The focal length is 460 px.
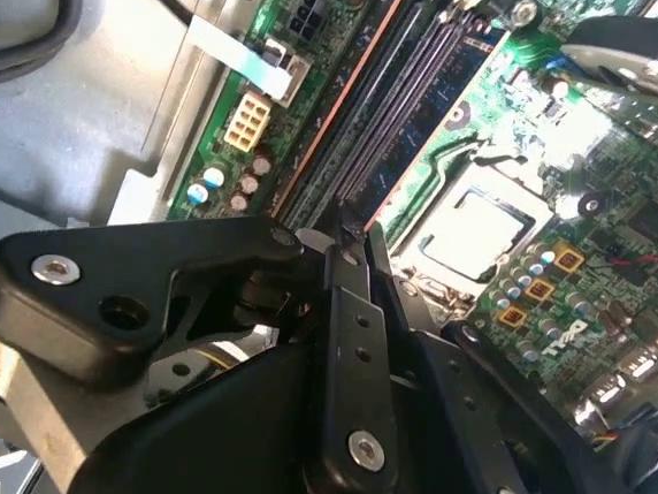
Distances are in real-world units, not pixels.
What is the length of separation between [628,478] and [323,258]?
0.17 meters

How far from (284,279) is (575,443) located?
6.9cm

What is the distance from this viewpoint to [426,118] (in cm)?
16.3

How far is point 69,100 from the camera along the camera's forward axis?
18.7 cm

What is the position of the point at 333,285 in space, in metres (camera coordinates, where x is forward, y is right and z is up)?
(0.106, 0.001, -0.009)

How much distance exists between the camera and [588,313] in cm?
22.5

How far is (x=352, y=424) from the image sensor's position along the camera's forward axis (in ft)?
0.21

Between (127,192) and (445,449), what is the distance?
171mm

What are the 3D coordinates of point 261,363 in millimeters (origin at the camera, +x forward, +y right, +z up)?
(79, -12, -20)

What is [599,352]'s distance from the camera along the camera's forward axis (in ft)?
0.79

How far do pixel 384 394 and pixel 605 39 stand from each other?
0.11 meters

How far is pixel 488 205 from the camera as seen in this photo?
0.19 meters

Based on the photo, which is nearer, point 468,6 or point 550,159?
point 468,6

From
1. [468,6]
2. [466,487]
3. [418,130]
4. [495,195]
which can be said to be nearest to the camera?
[466,487]

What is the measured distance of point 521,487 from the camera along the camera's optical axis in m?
0.07

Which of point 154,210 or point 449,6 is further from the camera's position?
point 154,210

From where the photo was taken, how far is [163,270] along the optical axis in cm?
8.2

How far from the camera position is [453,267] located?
20.4 cm

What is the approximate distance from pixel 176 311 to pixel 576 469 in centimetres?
8.0

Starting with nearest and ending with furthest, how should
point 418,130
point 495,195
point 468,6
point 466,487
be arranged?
point 466,487
point 468,6
point 418,130
point 495,195

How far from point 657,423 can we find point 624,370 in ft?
0.19

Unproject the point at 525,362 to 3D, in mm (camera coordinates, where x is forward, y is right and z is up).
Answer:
(241, 105, -62)

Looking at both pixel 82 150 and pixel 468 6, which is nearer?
pixel 468 6
